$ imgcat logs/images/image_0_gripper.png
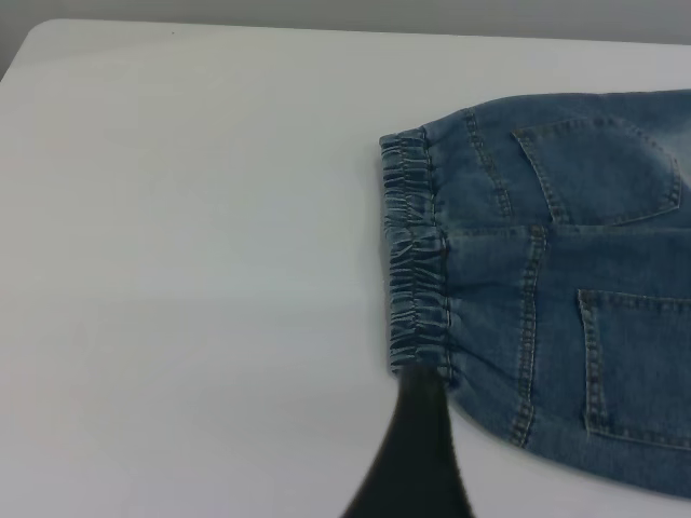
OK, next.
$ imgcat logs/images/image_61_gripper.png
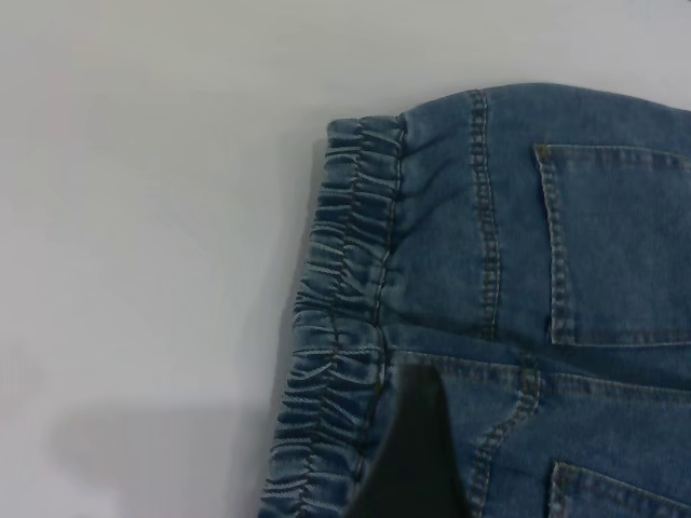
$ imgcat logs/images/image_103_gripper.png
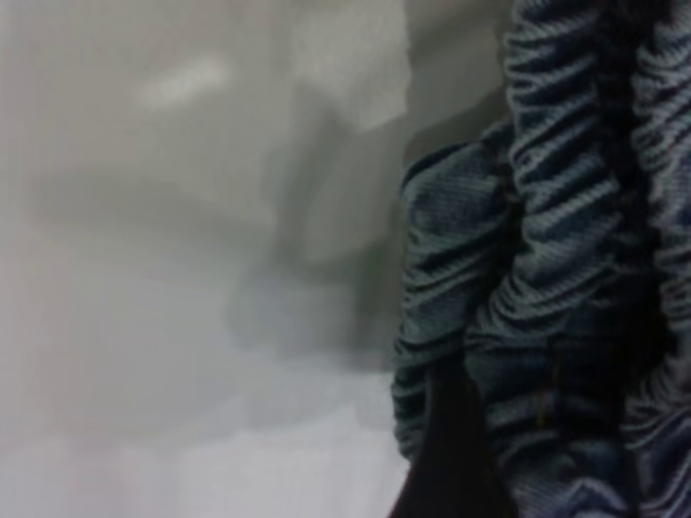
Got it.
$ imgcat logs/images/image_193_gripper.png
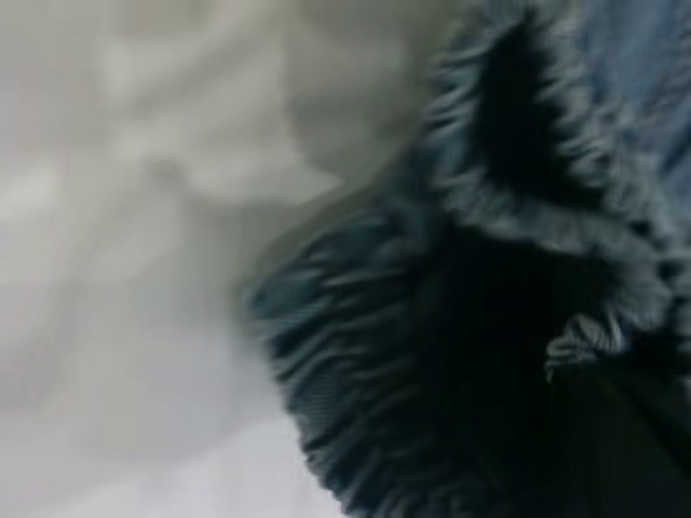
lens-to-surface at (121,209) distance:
14.3 centimeters
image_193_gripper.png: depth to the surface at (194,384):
16.1 centimeters
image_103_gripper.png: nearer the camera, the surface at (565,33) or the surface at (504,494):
the surface at (504,494)
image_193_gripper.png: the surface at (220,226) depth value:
15.5 centimeters
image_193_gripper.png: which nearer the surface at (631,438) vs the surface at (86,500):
the surface at (631,438)
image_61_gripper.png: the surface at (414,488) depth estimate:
8.5 centimeters
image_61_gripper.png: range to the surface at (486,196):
36.9 centimeters
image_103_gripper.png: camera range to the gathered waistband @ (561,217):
11.8 centimeters
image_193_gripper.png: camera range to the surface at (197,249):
15.3 centimeters
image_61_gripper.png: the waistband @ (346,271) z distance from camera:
32.5 centimeters
